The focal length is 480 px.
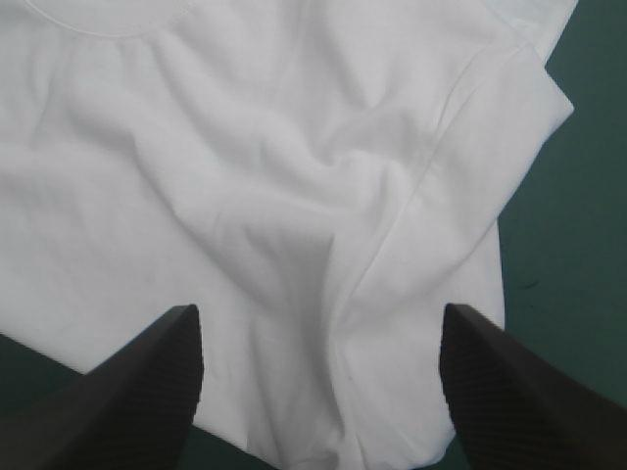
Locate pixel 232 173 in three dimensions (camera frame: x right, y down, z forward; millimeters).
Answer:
(-45, -21, 270)

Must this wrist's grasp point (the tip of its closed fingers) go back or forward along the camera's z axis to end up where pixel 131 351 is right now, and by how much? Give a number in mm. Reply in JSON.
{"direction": "back", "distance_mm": 28}

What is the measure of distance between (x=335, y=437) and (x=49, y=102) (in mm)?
257

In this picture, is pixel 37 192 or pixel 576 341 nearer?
pixel 576 341

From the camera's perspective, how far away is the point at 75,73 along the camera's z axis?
29.5 cm

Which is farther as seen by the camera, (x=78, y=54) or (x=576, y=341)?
(x=78, y=54)

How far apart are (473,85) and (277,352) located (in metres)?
0.171

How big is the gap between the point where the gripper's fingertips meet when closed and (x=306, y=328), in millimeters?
138

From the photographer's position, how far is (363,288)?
25.1 centimetres

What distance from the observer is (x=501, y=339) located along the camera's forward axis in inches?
3.87

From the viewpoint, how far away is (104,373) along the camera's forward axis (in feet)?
0.284

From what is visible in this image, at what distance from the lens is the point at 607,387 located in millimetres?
225

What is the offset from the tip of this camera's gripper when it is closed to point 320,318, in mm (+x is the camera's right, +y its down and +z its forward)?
(3, 24, 133)

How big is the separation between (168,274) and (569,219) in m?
0.213

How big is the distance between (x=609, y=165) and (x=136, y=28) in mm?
263

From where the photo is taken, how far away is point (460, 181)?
24.0cm

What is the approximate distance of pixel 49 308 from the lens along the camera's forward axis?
29.1 centimetres

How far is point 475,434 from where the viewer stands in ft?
0.330

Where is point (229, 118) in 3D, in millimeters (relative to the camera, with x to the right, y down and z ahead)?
(-46, -52, 272)

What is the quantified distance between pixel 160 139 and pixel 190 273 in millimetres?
79

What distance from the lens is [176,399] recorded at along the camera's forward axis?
104mm

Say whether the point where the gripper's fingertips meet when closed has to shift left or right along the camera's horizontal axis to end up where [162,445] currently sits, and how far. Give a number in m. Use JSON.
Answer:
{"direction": "left", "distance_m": 0.031}

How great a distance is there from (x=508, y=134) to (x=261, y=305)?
6.08 inches

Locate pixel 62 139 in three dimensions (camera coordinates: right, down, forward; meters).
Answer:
(-0.151, -0.044, 0.295)
